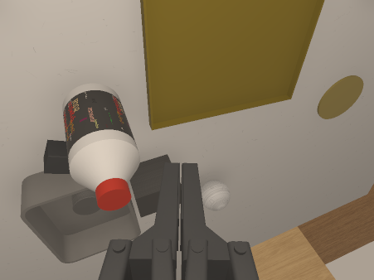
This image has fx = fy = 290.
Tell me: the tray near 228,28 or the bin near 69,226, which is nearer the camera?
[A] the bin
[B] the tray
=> B
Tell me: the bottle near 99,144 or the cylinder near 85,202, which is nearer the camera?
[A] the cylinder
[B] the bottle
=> B
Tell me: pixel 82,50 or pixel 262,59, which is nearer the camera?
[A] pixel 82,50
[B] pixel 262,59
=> A
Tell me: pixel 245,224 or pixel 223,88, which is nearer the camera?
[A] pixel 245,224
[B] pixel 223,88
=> B
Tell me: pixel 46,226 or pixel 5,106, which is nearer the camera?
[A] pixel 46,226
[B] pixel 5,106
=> B
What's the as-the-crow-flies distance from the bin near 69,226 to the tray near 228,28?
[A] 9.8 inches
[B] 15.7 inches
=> B
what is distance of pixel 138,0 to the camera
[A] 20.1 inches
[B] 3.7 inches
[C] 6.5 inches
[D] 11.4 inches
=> D
